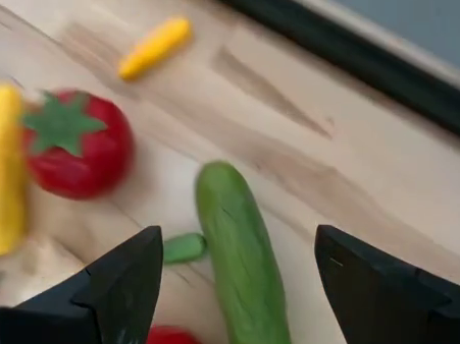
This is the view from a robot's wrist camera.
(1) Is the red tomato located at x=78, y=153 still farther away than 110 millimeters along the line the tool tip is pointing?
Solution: no
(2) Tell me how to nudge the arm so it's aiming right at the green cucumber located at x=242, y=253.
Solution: 8 millimeters to the right; 46 millimeters down
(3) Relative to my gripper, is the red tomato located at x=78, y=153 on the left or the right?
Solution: left
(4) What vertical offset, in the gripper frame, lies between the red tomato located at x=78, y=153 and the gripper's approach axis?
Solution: 9 millimeters up
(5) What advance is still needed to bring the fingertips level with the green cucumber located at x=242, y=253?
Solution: 66 millimeters
